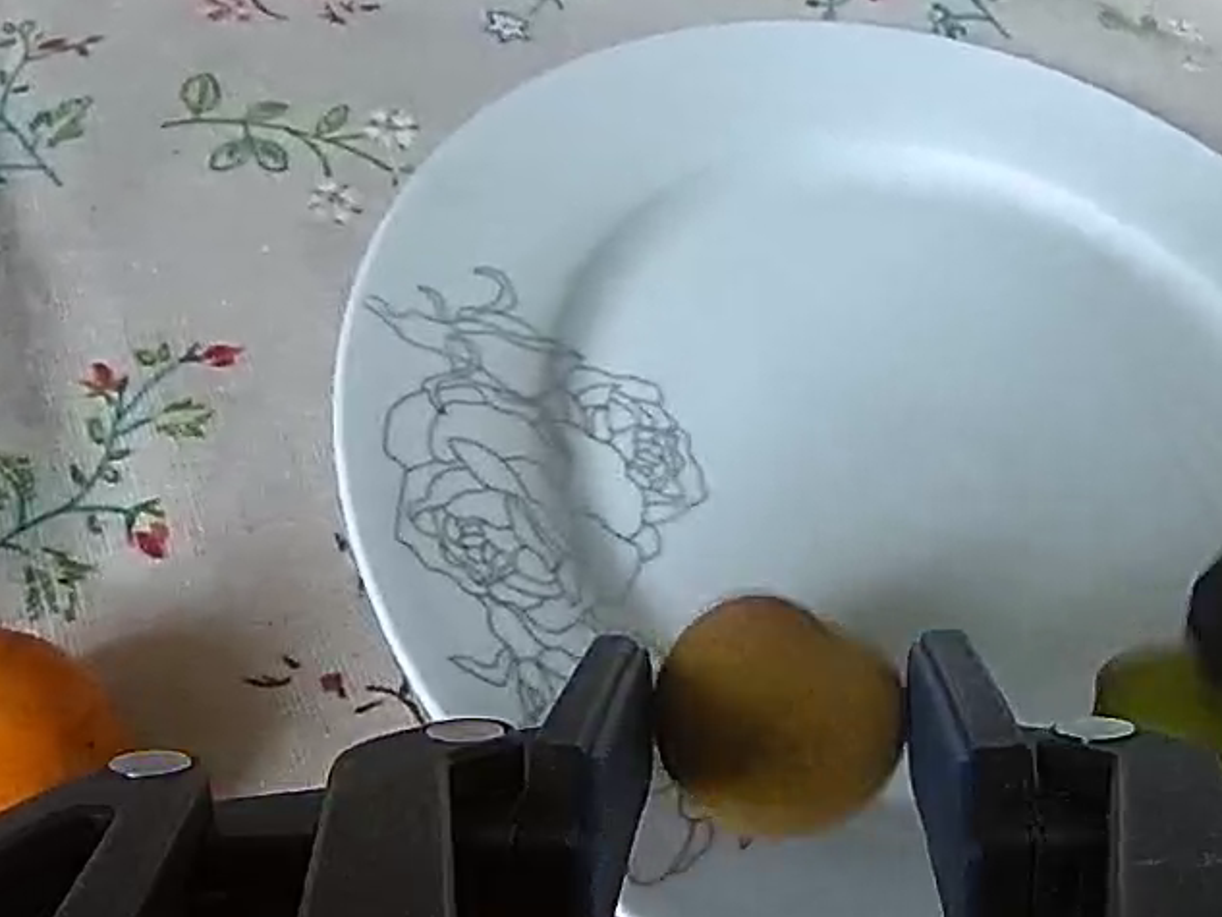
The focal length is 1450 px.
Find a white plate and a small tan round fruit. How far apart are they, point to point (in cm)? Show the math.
White plate: at (906, 334), depth ≈ 24.9 cm
Small tan round fruit: at (778, 719), depth ≈ 14.5 cm
Gap across the image ≈ 4.4 cm
Depth gap = 24.9 − 14.5 = 10.4 cm
Straight-line distance = √(gap across the image² + depth gap²) = √(4.4² + 10.4²) = 11.3 cm
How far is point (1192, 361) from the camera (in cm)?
26.3
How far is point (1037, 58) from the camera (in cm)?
32.0
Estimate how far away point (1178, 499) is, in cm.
23.8
